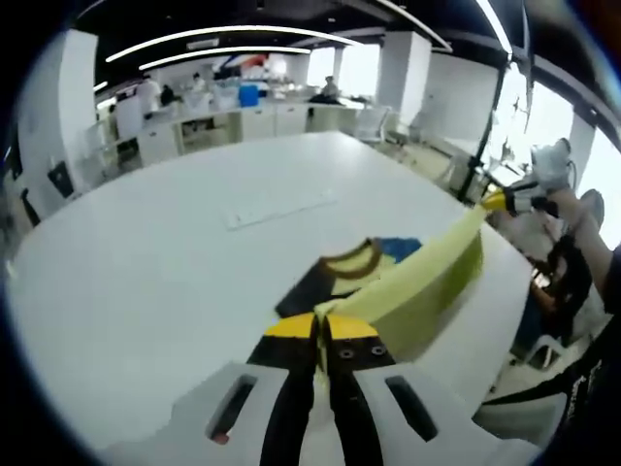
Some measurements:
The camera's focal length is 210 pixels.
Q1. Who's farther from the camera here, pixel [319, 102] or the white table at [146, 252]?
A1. pixel [319, 102]

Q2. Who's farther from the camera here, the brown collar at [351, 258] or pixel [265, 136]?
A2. pixel [265, 136]

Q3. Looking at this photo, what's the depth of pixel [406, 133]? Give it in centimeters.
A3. 312.6 cm

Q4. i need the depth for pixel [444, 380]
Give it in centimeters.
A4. 20.6 cm

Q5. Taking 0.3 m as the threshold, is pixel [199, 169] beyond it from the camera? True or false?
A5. true

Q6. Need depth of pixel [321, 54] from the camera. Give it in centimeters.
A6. 435.6 cm

